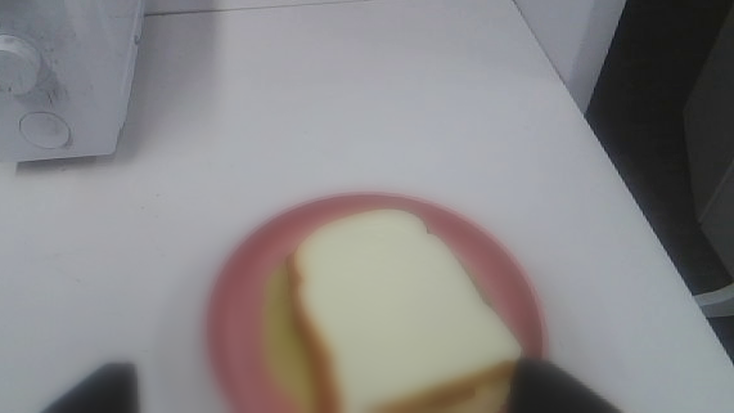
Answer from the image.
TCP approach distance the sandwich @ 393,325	22.1 cm
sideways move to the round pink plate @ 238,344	4.8 cm left
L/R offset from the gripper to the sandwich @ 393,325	4.5 cm right
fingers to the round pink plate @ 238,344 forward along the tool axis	26.0 cm
